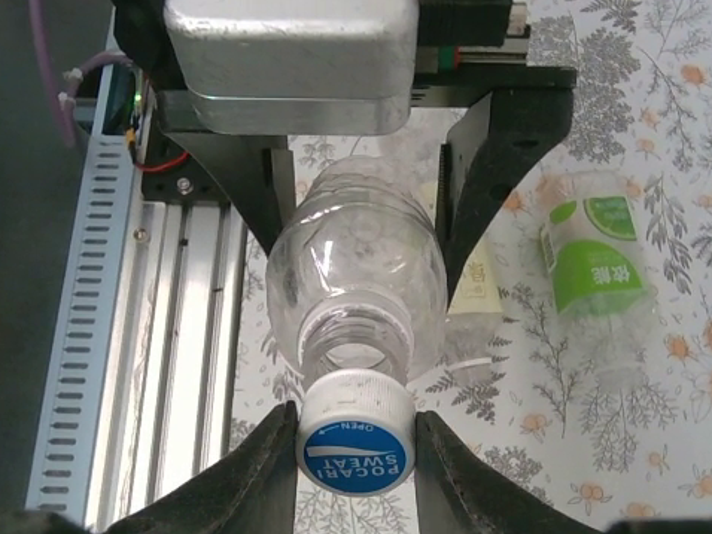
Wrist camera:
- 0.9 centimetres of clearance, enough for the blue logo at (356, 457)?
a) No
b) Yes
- a
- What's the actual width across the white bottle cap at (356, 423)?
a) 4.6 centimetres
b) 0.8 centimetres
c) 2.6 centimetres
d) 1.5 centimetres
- c
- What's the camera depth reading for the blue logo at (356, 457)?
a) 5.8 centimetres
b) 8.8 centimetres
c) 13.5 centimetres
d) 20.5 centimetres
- c
